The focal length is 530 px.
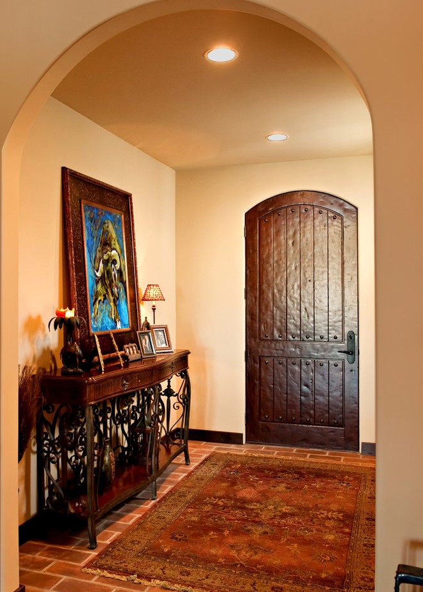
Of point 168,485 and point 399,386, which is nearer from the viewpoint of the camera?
point 399,386

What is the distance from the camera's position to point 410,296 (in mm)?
1786

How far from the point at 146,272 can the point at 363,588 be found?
126 inches

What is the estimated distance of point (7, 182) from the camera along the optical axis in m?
2.43

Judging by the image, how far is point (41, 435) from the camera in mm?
3294

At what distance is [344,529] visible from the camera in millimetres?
3314

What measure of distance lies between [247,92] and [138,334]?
1.97m

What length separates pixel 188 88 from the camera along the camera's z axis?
346 centimetres

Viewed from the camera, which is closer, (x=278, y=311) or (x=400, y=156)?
(x=400, y=156)

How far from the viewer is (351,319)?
5.07 m

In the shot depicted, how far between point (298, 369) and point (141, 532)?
247cm

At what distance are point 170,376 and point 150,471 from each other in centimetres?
76

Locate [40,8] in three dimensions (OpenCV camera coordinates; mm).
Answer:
(-750, -1258, 2334)

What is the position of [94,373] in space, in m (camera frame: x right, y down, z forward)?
(-0.74, 0.49, 3.32)

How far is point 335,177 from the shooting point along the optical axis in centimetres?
513

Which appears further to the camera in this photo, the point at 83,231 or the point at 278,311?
the point at 278,311

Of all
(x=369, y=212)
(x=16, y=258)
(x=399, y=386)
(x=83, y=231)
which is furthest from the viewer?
(x=369, y=212)

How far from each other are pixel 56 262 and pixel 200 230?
87.8 inches

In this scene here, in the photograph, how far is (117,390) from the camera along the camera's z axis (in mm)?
3430

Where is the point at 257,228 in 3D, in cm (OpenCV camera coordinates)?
(47, -68, 538)

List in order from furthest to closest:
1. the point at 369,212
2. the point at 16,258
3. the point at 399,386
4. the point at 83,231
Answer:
the point at 369,212, the point at 83,231, the point at 16,258, the point at 399,386

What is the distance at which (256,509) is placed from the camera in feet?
11.9

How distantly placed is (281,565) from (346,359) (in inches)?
101
